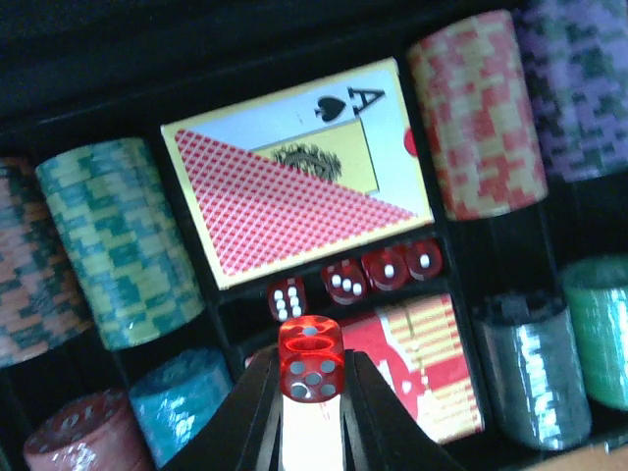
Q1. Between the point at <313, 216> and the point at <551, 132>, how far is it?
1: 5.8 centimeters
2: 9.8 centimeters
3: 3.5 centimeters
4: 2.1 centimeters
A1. 2

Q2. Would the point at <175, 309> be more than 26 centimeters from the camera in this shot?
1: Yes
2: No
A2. 2

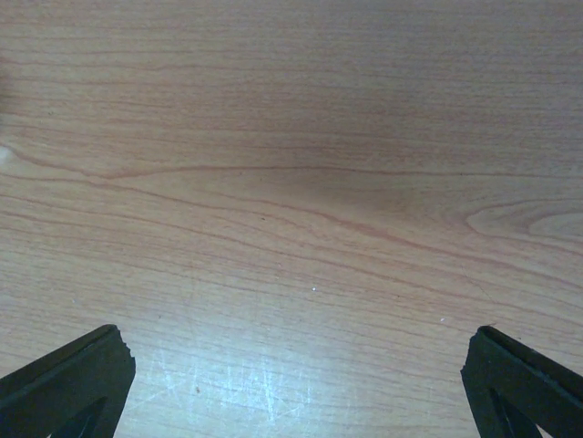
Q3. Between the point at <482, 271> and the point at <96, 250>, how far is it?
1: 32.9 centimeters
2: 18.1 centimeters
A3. 2

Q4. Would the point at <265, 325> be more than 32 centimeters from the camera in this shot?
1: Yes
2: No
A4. 2

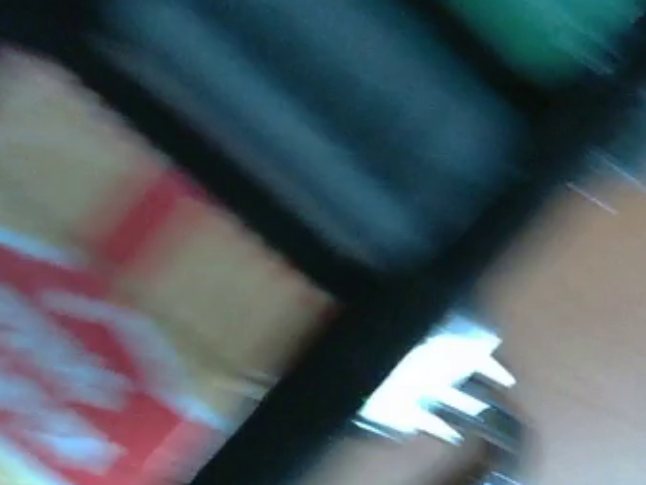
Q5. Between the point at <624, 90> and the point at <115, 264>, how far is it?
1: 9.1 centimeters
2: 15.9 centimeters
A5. 1

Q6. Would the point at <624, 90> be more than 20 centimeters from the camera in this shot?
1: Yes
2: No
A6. 2

